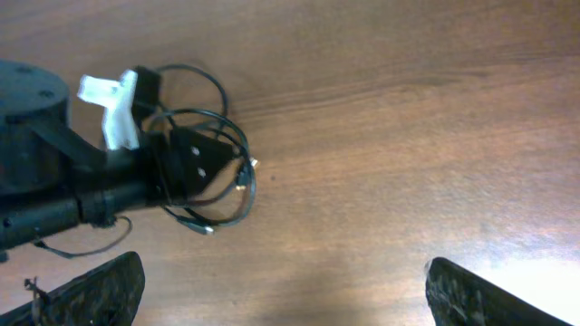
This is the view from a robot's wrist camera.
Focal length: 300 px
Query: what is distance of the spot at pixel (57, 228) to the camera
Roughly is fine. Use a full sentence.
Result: The camera depth at the spot at pixel (57, 228) is 21 cm.
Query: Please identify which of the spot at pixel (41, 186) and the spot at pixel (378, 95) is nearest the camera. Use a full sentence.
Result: Comparing the spot at pixel (41, 186) and the spot at pixel (378, 95), the smaller distance from the camera belongs to the spot at pixel (41, 186).
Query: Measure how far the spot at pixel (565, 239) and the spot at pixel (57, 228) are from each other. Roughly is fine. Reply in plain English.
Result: Straight-line distance, the spot at pixel (565, 239) to the spot at pixel (57, 228): 47 cm.
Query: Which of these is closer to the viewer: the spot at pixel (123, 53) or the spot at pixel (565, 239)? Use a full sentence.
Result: Between the spot at pixel (123, 53) and the spot at pixel (565, 239), the one more in the foreground is the spot at pixel (565, 239).
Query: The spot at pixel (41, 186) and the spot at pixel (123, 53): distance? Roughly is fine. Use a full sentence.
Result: The estimated distance from the spot at pixel (123, 53) to the spot at pixel (41, 186) is 39 cm.
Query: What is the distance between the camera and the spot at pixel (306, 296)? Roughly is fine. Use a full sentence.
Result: As far as I can tell, the spot at pixel (306, 296) is 35 cm from the camera.
